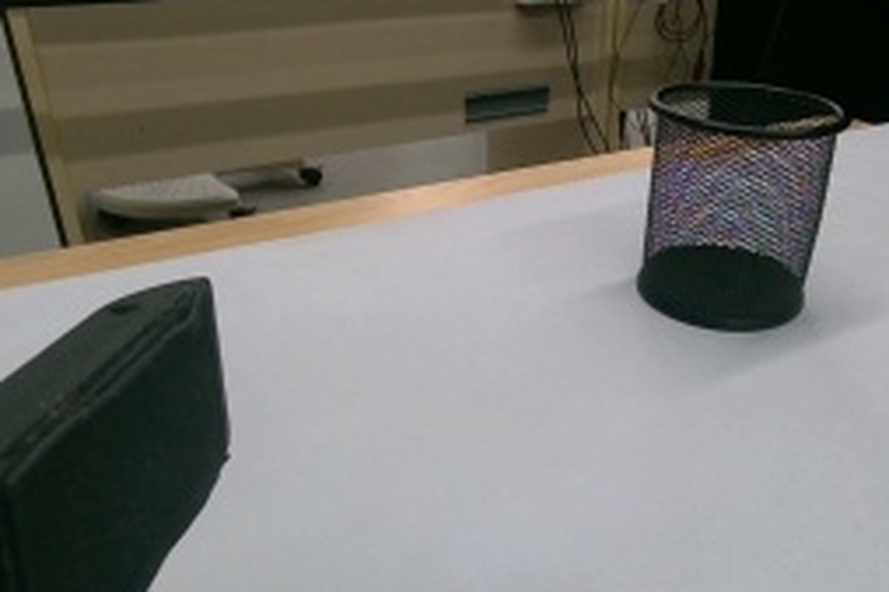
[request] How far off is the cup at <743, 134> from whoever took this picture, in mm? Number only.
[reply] 314
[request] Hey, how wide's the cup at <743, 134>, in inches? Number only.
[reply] 3.0
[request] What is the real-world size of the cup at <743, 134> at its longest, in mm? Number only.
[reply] 124
